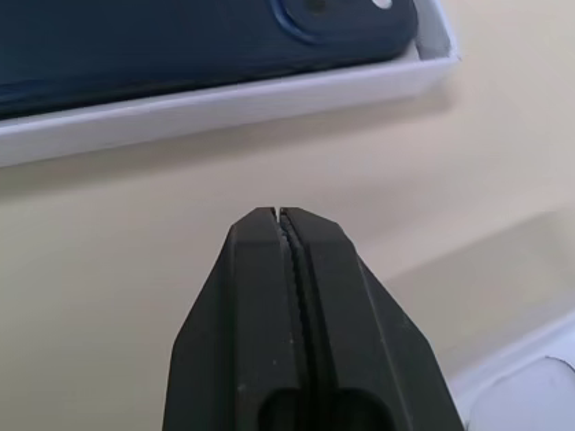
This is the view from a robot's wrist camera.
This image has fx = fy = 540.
> Find the depth of point (328, 343). [inches] Reply in plain English.
2.5 inches from the camera.
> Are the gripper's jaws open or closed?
The jaws are closed, with their tips together.
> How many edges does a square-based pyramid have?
Eight edges
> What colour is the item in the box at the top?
It is dark navy blue.
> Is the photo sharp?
No, it looks soft and somewhat blurry.
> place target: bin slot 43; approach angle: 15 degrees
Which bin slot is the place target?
The place target is bin slot 43.
